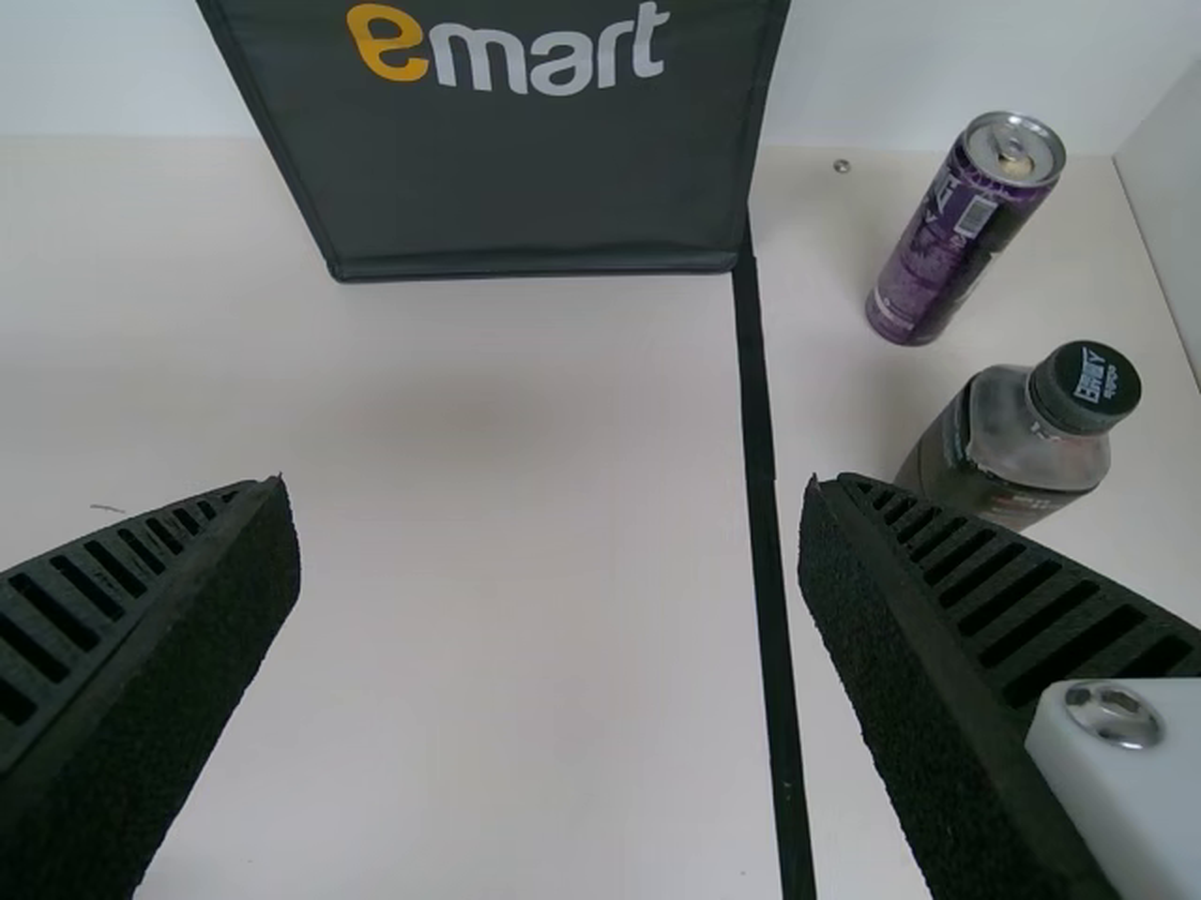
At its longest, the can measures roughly 156mm.
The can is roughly 53mm across.
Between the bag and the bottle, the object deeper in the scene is the bag.
